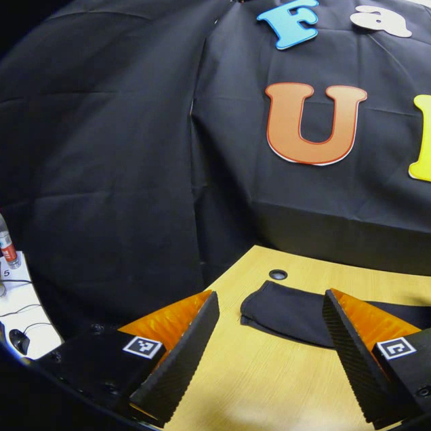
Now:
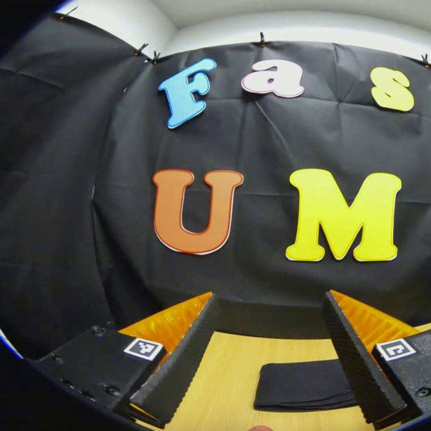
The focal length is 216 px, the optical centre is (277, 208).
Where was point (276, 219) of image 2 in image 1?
[400, 136]
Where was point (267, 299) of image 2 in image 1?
[385, 219]
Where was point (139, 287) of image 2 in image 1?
[237, 208]
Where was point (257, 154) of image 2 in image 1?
[378, 76]
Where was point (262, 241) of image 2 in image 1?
[385, 156]
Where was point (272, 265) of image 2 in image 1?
[394, 181]
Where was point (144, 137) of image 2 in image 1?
[249, 57]
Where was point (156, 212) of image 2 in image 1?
[270, 122]
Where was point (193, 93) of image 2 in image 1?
[300, 22]
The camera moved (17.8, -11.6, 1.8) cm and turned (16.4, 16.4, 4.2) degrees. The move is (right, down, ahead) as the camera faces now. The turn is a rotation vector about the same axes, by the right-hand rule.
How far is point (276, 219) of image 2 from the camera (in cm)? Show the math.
Match in image 1: (400, 136)
Lens distortion: too large to triangulate
Estimated depth: about 61.7 cm
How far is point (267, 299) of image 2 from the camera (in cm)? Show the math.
Match in image 1: (385, 219)
Lens distortion: too large to triangulate
Estimated depth: about 58.7 cm
